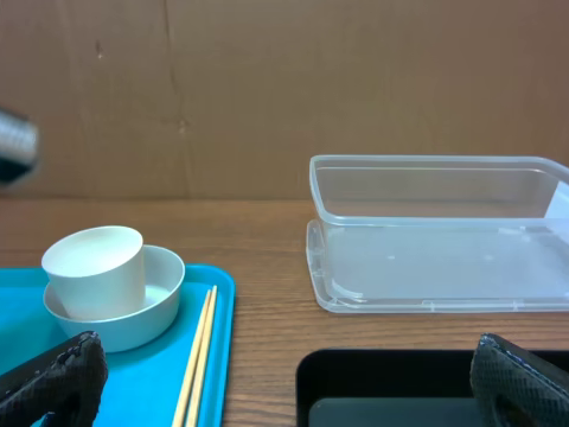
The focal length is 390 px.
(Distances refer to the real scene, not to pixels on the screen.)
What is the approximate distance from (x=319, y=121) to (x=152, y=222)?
0.292 meters

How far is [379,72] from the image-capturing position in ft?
1.814

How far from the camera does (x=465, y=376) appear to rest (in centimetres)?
28.0

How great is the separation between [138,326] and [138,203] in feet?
1.128

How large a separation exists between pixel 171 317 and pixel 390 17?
18.52 inches

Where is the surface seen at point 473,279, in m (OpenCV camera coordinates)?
(0.188, 0.066, 0.380)

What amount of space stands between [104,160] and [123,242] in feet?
1.111

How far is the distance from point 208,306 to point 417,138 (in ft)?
1.353

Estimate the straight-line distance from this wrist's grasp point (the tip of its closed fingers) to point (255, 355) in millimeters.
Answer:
258

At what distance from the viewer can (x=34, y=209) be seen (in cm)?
60.7

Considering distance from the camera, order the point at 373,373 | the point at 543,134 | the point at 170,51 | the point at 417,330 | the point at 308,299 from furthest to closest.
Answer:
the point at 543,134 → the point at 170,51 → the point at 308,299 → the point at 417,330 → the point at 373,373

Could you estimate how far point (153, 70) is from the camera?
551mm

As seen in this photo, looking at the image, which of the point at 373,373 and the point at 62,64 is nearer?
the point at 373,373

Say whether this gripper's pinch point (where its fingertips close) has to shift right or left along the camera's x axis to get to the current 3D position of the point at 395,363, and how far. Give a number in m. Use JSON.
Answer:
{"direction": "right", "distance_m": 0.080}

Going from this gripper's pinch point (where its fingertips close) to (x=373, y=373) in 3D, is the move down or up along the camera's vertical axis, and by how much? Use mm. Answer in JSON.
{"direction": "down", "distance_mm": 83}

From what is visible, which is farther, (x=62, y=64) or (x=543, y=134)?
(x=543, y=134)

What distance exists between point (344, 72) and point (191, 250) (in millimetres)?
330

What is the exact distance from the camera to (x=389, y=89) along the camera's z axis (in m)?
0.564

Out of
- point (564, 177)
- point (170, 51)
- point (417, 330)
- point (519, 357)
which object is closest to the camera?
point (519, 357)

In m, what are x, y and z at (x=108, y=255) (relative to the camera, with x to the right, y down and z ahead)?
(-0.147, 0.035, 0.322)

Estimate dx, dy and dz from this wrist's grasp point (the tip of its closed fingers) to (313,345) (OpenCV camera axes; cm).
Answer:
(2.6, 8.4, 25.1)

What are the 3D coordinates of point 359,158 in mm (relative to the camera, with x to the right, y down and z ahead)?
(95, -70, 486)

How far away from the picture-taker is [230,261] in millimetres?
474

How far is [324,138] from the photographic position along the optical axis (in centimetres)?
59.8

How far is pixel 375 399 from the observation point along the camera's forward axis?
28.8cm

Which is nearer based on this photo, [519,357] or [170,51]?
[519,357]

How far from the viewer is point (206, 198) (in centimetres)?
64.5
